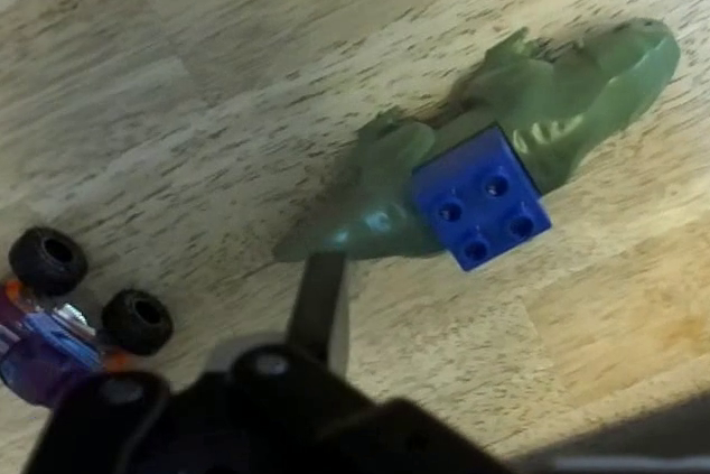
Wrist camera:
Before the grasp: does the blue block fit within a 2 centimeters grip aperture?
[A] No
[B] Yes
A
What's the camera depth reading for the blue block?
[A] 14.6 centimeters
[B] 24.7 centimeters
B
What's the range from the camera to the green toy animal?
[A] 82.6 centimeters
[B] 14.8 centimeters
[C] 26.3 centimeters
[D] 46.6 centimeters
C
